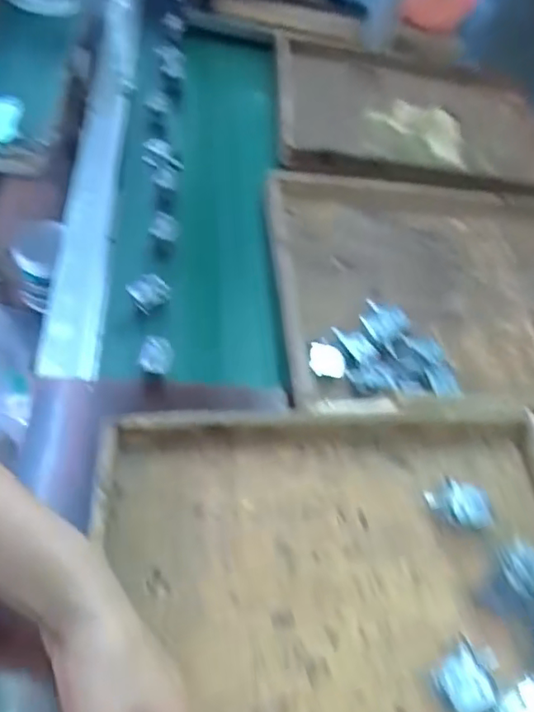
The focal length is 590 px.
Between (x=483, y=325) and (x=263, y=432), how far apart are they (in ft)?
1.094

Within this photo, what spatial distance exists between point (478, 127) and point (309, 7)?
14.28 inches

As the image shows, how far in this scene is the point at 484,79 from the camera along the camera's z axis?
1.011 meters

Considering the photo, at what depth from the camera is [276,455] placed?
54.2 cm

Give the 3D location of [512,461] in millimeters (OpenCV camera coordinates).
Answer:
(223, 96, 534)

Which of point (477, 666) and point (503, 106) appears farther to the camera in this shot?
point (503, 106)

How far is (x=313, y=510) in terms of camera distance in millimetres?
505

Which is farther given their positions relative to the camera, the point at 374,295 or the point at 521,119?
the point at 521,119

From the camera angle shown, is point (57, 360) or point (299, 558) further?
point (57, 360)

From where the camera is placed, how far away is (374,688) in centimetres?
43.1

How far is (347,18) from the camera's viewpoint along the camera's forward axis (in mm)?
1006

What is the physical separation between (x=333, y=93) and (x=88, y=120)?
38.7 centimetres

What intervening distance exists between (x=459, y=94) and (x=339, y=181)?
41.3 cm

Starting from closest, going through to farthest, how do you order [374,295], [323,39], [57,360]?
[57,360], [374,295], [323,39]

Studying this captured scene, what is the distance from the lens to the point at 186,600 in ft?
1.513

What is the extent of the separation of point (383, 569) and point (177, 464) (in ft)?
0.657

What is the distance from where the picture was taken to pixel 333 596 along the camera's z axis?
469 millimetres

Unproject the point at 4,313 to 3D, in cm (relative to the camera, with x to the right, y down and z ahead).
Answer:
(-40.8, -6.6, 92.6)

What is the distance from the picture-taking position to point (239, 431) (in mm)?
542

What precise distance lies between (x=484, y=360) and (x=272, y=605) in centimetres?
38.5

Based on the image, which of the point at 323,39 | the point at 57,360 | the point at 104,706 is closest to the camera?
the point at 104,706

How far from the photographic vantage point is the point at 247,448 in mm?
543

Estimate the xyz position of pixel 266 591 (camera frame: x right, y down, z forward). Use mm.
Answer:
(-1, 185, 466)
